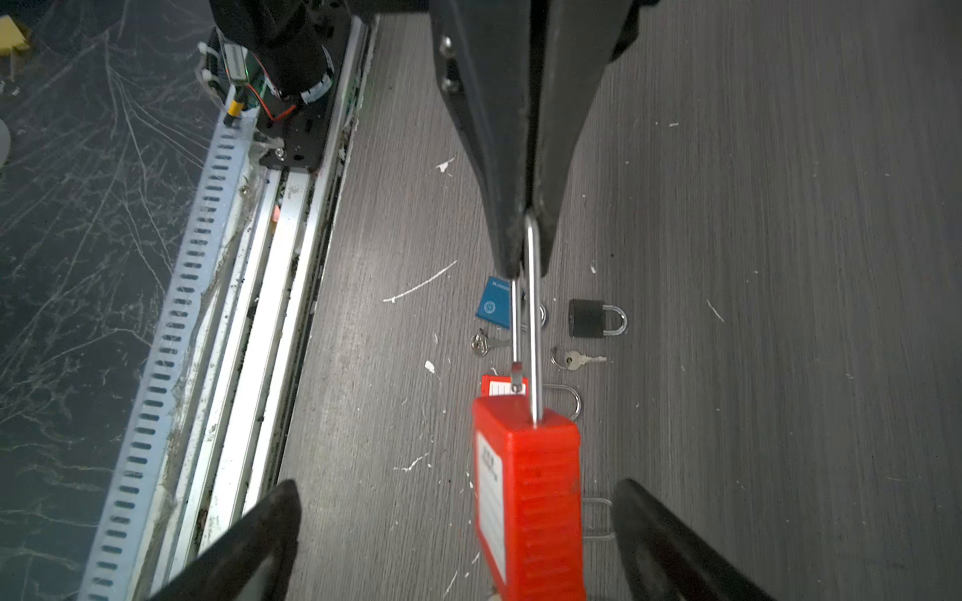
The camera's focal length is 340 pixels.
Q: In the camera image, which side of the key at (576, 359) is the gripper on: left or right? Answer in JSON.
A: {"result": "left"}
Q: Should the gripper move to the right or to the left in order to pull away from the black padlock at (586, 311)? Answer in JSON.
A: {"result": "left"}
